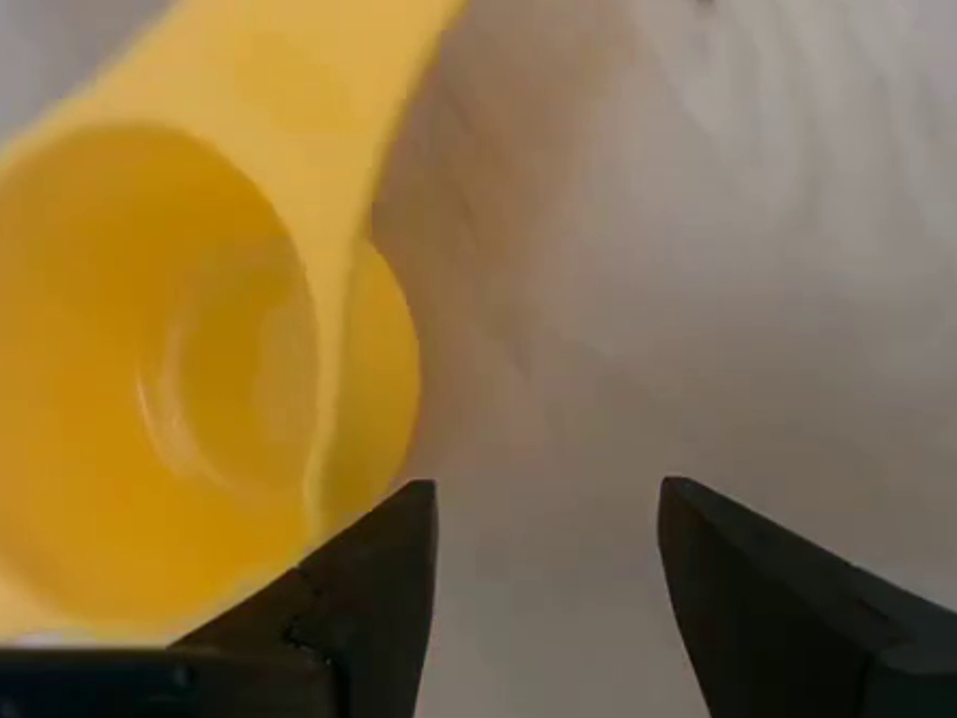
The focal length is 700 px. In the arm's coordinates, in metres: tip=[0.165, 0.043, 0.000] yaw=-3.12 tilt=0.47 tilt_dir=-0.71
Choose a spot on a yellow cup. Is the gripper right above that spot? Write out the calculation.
Yellow cup: pixel (162, 370)
Going straight down, the gripper lands at: (560, 496)
Gap right in the picture ≈ -0.081 m
Gap up in the picture ≈ 0.021 m
Picture right, in the arm's axes = (cos(yaw), sin(yaw)) = (cos(-3.12), sin(-3.12)) = (-1.000, -0.022)
Picture up, in the arm's axes = (-sin(yaw), cos(yaw)) = (0.022, -1.000)
Move = gap right × picture right + gap up × picture up = -0.081 × (-1.000, -0.022) + 0.021 × (0.022, -1.000) = (0.081, -0.019) m
Target = tip + move = (0.165, 0.043) + (0.081, -0.019) = (0.246, 0.024) m
Distance to move = √(0.081² + (-0.019)²) = 0.083 m
Lined up (within 0.02 m)? 0.083 ≥ 0.02, so no
